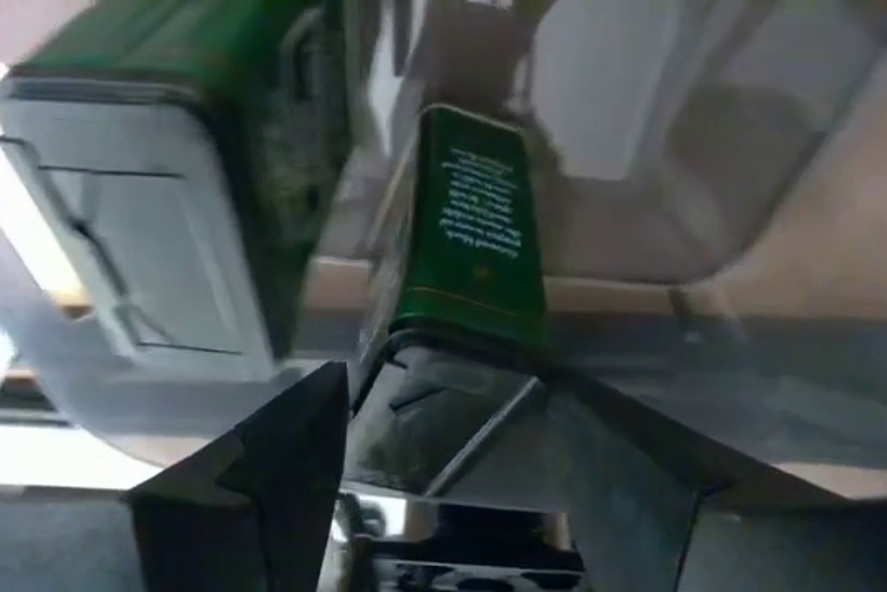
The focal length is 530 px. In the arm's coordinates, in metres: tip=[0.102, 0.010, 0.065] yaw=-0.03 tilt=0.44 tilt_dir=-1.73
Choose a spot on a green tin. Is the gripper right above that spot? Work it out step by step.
Green tin: at (467, 231)
Spot straight below the gripper: (439, 186)
Gap right in the picture ~ 0.003 m
Gap up in the picture ~ 0.024 m (as if seen from straight overhead; perspective puts the point's pixel below the landing spot)
Picture right, in the arm's axes = (cos(yaw), sin(yaw)) = (cos(-0.03), sin(-0.03)) = (1.000, -0.030)
Picture up, in the arm's axes = (-sin(yaw), cos(yaw)) = (0.030, 1.000)
Move = gap right * picture right + gap up * picture up = 0.003 * (1.000, -0.030) + 0.024 * (0.030, 1.000) = (0.004, 0.024) m
Target = tip + move = (0.102, 0.010) + (0.004, 0.024) = (0.106, 0.034) m
Distance to move = sqrt(0.004**2 + 0.024**2) = 0.024 m
Lined up (within 0.02 m)? 0.024 >= 0.02, so no
